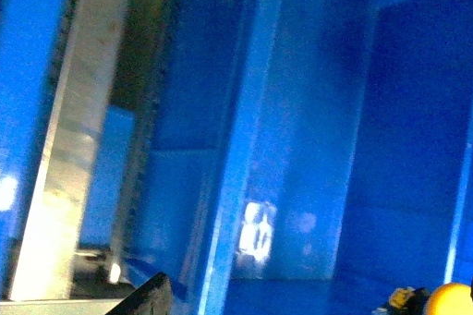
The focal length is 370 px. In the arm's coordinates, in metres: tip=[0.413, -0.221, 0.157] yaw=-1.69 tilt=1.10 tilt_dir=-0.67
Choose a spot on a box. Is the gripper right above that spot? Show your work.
Box: at (264, 205)
Where the gripper would land: (39, 303)
Error right in the picture ≈ 0.225 m
Error up in the picture ≈ 0.134 m
Picture right, in the arm's axes = (cos(yaw), sin(yaw)) = (cos(-1.69), sin(-1.69)) = (-0.119, -0.993)
Picture up, in the arm's axes = (-sin(yaw), cos(yaw)) = (0.993, -0.119)
Move = error right × picture right + error up × picture up = 0.225 × (-0.119, -0.993) + 0.134 × (0.993, -0.119) = (0.106, -0.239) m
New position = tip + move = (0.413, -0.221) + (0.106, -0.239) = (0.519, -0.460) m
Distance to move = √(0.106² + (-0.239)²) = 0.261 m
Lined up (within 0.02 m)? 0.261 ≥ 0.02, so no
